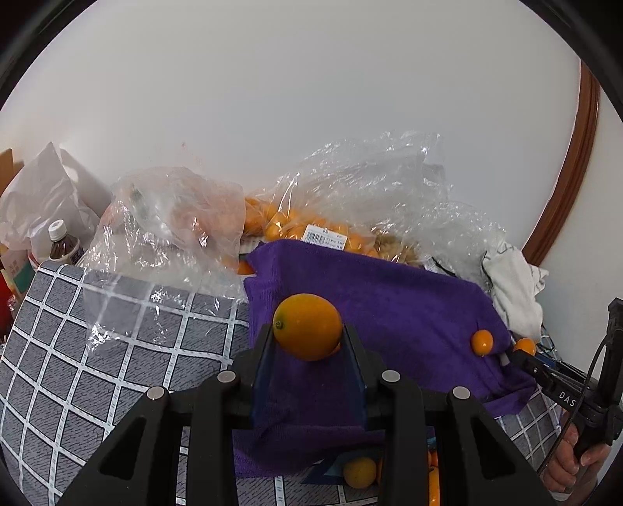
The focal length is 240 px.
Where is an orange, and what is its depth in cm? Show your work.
Position in the image: (306, 322)
Opposite edges: (277, 308), (337, 344)
Size in the image = sqrt((337 - 277)^2 + (344 - 308)^2) = 70 px
True size: about 3.4 cm
Distance from the camera = focal length * true size / size in the image = 240 * 3.4 / 70 = 11.7 cm
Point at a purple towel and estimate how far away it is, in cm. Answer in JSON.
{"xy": [416, 317], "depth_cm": 27.7}
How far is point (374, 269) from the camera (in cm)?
29.5
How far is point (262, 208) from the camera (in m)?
0.327
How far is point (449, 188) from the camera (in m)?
0.383
